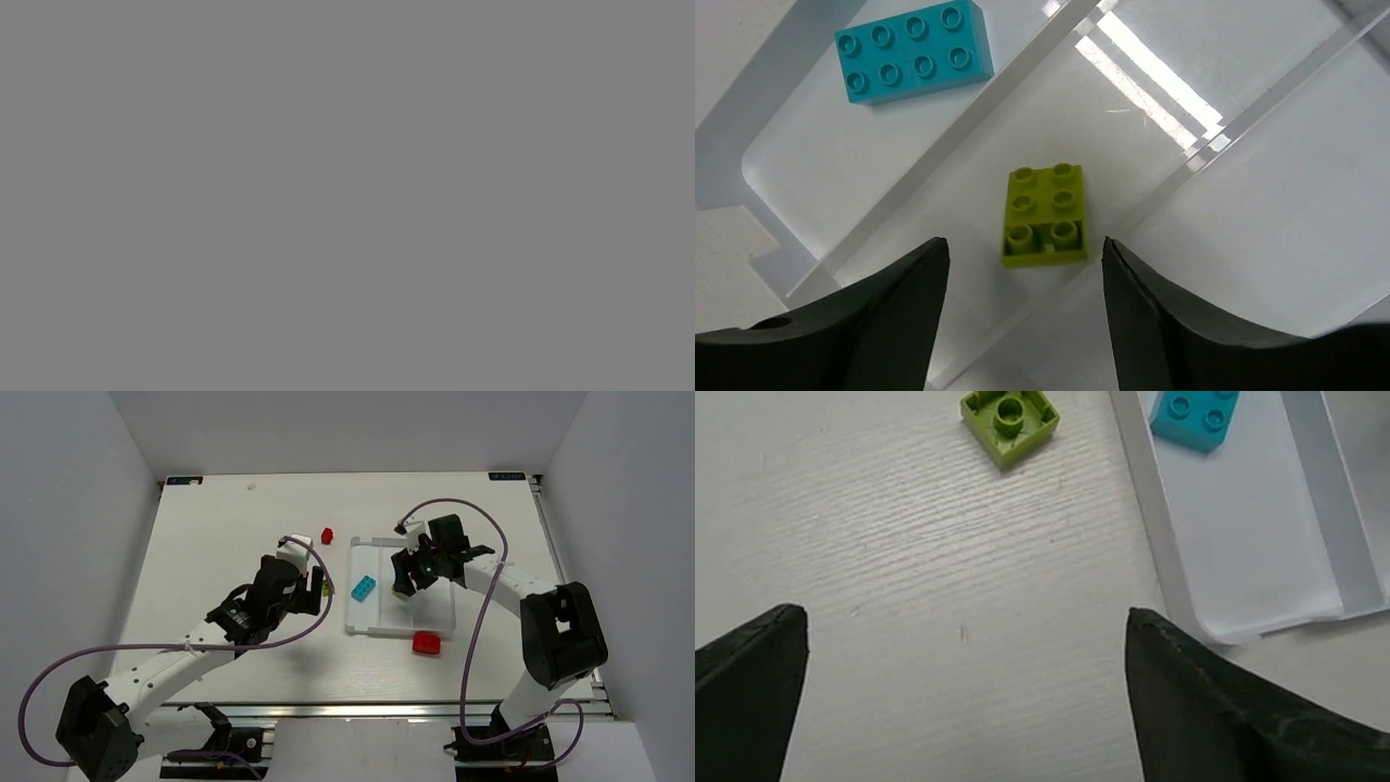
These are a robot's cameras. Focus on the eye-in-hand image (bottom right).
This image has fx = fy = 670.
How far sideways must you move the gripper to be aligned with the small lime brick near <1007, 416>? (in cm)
Right by 1.3 centimetres.
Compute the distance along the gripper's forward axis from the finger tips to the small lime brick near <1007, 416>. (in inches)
6.1 inches.
